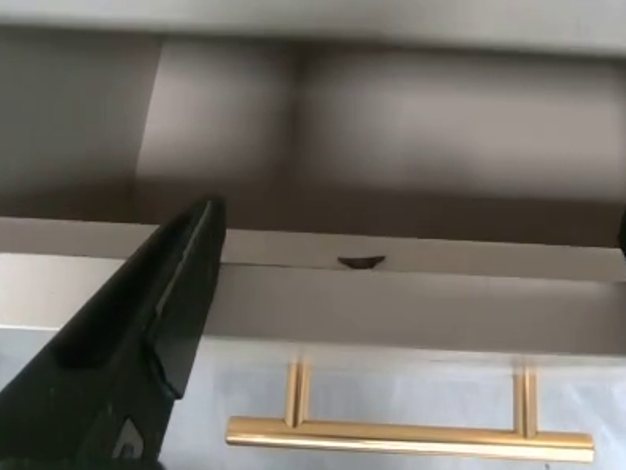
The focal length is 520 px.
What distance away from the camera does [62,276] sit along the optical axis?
138 mm

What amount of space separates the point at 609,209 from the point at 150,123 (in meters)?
0.268

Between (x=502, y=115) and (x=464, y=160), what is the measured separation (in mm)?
36

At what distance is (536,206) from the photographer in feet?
0.916

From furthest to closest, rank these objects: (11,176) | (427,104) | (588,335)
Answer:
(427,104), (11,176), (588,335)

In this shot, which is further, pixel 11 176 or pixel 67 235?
pixel 11 176

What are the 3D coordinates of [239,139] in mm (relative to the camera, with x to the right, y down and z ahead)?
(-41, -55, 310)

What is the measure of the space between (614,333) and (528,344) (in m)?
0.021

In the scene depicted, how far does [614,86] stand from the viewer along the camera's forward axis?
0.290 m

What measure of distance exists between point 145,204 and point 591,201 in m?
0.251

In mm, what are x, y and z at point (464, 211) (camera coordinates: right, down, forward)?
(85, -13, 283)

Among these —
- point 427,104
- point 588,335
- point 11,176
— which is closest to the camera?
point 588,335

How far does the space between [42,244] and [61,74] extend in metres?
0.122

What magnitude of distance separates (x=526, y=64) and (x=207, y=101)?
0.623 feet

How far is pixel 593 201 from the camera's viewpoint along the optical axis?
275mm

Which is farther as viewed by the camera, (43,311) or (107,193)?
(107,193)

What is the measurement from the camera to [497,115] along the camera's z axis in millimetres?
291

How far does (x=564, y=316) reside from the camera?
0.119m

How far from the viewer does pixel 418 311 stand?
0.408ft

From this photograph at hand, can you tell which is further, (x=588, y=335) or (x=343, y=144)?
(x=343, y=144)

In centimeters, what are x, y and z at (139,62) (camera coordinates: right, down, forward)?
(-9.4, -9.5, 30.1)

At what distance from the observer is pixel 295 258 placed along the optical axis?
0.136 metres

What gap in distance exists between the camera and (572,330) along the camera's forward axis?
0.387 feet
